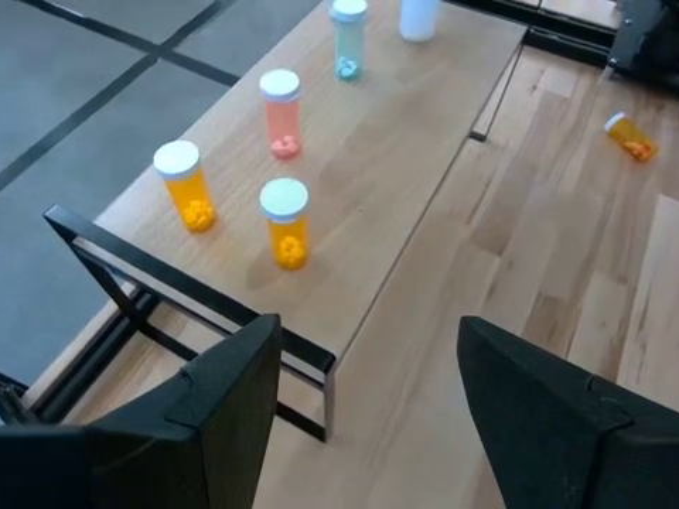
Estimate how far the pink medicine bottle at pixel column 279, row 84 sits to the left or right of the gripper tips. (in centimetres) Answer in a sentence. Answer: The side-to-side move that centers the gripper on the pink medicine bottle at pixel column 279, row 84 is 4.9cm left.
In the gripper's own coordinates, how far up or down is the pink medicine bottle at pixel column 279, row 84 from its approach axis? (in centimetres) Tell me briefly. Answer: Move 6.0cm up.
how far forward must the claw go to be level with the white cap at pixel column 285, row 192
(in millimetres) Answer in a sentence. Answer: Measured along the approach axis, the fingertips are short of the white cap at pixel column 285, row 192 by 152mm.
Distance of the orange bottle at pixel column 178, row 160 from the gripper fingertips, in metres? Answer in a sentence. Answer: The gap from the gripper tips to the orange bottle at pixel column 178, row 160 is around 0.200m.
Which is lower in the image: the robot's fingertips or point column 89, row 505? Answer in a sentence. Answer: Point column 89, row 505 is lower in the image.
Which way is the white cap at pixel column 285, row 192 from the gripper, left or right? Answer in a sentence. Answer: The lateral correction needed for the white cap at pixel column 285, row 192 is to the left.
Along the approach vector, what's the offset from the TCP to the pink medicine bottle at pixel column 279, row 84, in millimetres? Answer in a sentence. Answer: For the fingertips to be even with the pink medicine bottle at pixel column 279, row 84, the arm must advance 227mm.
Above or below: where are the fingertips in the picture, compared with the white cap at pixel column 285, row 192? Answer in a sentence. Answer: In the picture, the fingertips are below the white cap at pixel column 285, row 192.
